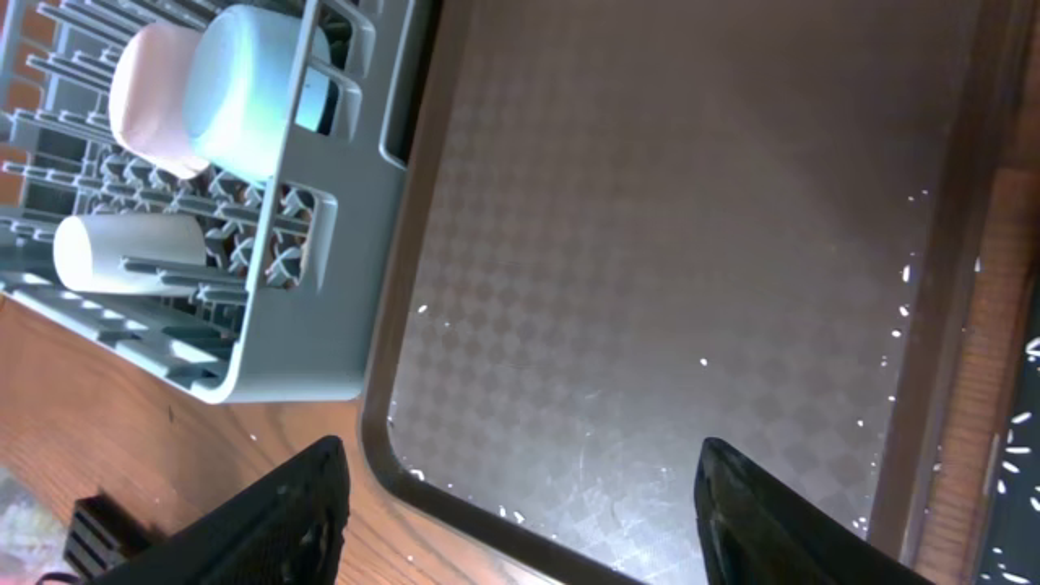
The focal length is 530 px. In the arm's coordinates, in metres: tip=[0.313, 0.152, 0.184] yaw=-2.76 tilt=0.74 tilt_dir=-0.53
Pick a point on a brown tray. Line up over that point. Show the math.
Brown tray: at (691, 226)
Spot straight below the gripper: (706, 406)
Error right in the picture ≈ -0.003 m
Error up in the picture ≈ 0.091 m
Picture right, in the arm's axes = (cos(yaw), sin(yaw)) = (cos(-2.76), sin(-2.76)) = (-0.928, -0.372)
Picture up, in the arm's axes = (-sin(yaw), cos(yaw)) = (0.372, -0.928)
Move = error right × picture right + error up × picture up = -0.003 × (-0.928, -0.372) + 0.091 × (0.372, -0.928) = (0.037, -0.083) m
New position = tip + move = (0.313, 0.152) + (0.037, -0.083) = (0.350, 0.069) m
Distance to move = √(0.037² + (-0.083)²) = 0.091 m
Lined up already (within 0.02 m)? 0.091 ≥ 0.02, so no
